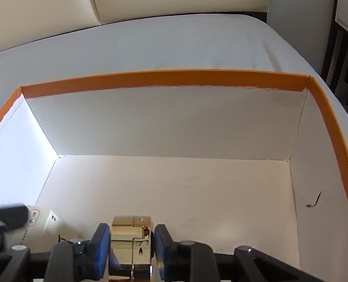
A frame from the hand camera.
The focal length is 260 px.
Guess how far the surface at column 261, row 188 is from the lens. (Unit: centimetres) 26.8 centimetres
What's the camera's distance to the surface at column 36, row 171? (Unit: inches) 11.1 inches
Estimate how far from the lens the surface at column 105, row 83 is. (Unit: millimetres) 241 millimetres
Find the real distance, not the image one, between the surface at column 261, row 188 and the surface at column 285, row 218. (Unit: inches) 1.6 inches
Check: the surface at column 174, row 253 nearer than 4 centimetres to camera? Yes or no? no
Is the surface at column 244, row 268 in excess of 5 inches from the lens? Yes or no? no
